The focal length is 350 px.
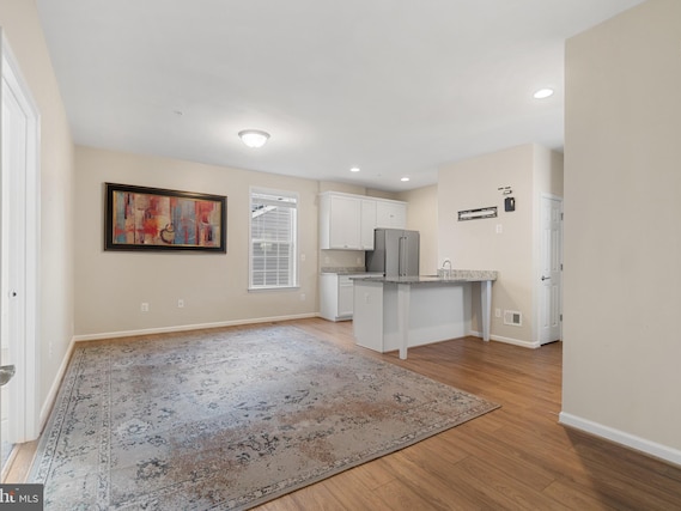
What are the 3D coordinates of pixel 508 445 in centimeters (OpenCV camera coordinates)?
(101, 114, 209)

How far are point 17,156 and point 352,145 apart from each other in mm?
3331

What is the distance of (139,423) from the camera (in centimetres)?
238

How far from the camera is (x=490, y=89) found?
3.04 meters

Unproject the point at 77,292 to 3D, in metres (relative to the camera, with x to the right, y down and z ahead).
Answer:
(-3.43, 0.49, 4.60)

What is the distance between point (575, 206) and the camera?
2.32 metres

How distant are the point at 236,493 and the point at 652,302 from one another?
246cm

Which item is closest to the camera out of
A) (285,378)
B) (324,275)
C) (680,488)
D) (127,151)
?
(680,488)

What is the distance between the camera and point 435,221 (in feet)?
23.1

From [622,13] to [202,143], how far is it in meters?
4.21

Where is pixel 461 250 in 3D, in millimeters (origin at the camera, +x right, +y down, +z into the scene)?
(1811, -70, 5226)

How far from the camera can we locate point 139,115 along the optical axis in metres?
3.65

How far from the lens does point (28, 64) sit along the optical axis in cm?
200

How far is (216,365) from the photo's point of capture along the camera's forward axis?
3.62 metres

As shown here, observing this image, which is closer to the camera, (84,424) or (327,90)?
(84,424)

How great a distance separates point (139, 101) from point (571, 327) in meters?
4.08

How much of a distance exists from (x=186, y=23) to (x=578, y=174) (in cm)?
273

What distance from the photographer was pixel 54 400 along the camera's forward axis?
107 inches

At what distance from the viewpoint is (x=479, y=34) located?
2313 mm

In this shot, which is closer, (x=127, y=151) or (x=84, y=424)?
(x=84, y=424)

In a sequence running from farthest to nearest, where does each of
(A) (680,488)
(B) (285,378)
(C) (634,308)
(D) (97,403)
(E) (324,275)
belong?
1. (E) (324,275)
2. (B) (285,378)
3. (D) (97,403)
4. (C) (634,308)
5. (A) (680,488)

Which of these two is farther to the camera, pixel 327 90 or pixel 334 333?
pixel 334 333

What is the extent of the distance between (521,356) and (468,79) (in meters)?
3.00
